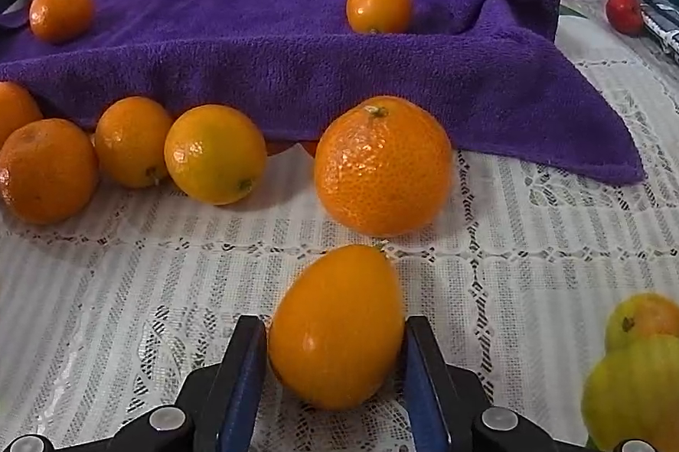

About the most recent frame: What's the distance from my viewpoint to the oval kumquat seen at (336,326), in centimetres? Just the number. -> 10.1
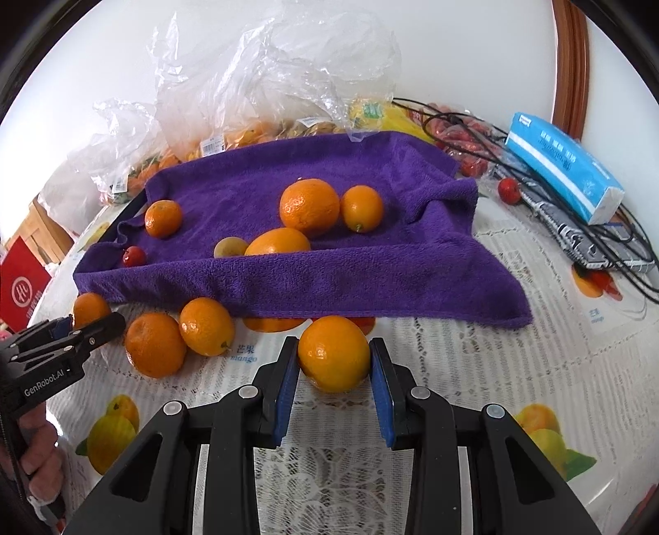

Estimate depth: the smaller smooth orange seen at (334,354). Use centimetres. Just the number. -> 9.7
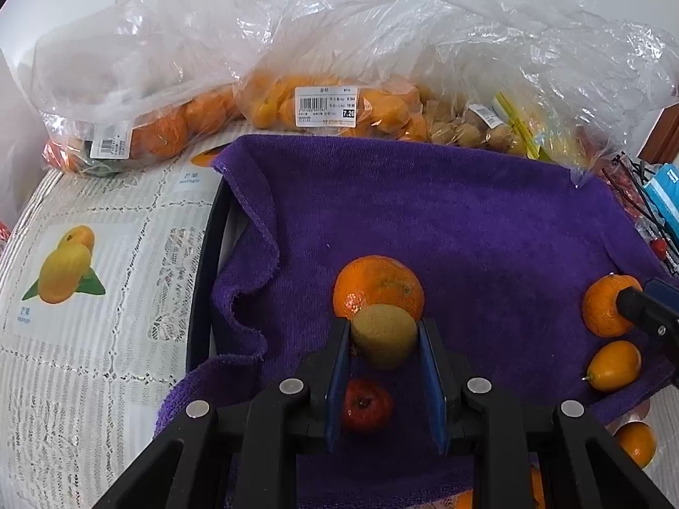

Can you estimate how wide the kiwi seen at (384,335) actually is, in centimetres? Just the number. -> 2.5
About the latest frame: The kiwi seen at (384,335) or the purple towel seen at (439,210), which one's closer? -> kiwi
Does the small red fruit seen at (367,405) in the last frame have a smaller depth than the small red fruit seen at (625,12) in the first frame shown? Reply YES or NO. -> YES.
